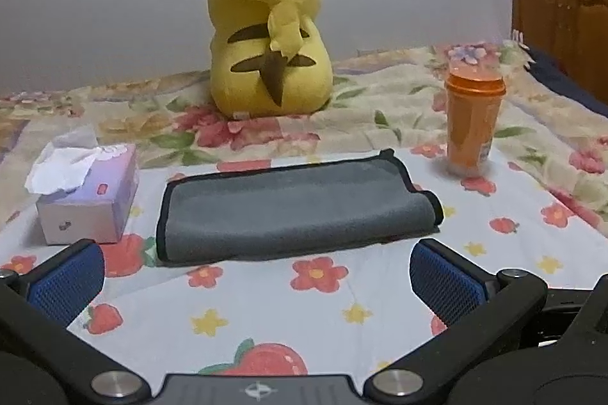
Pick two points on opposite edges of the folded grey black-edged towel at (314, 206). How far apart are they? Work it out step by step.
True span ≈ 29.8 cm
Edge pixels: (156, 228), (431, 191)
Apparent span = √((431 - 156)² + (228 - 191)²) = 277 px
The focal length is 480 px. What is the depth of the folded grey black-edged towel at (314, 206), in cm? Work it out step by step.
Distance from the camera = focal length × true span / apparent span = 480 × 29.8 / 277 = 51.6 cm
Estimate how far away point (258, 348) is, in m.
0.351
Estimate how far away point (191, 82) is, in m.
1.085
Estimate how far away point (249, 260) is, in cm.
46.2
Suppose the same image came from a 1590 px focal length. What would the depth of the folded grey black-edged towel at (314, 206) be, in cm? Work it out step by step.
Distance from the camera = focal length × true span / apparent span = 1590 × 29.8 / 277 = 171.1 cm
